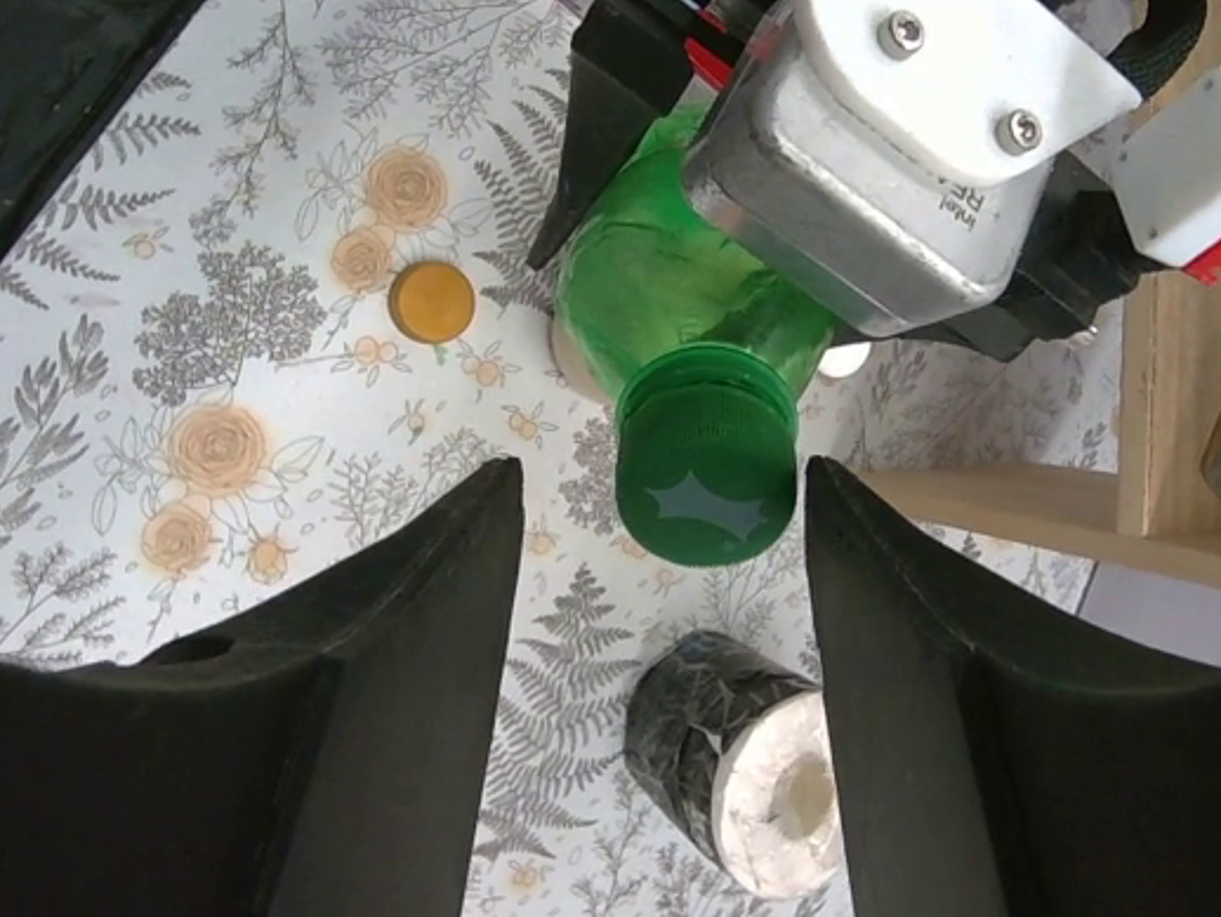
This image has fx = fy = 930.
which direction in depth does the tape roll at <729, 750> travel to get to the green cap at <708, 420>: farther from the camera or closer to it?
closer
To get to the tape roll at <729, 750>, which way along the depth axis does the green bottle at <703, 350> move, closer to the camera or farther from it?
farther
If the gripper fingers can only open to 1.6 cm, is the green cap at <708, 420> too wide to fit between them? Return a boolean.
true
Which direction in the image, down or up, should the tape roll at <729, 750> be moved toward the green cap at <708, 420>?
up
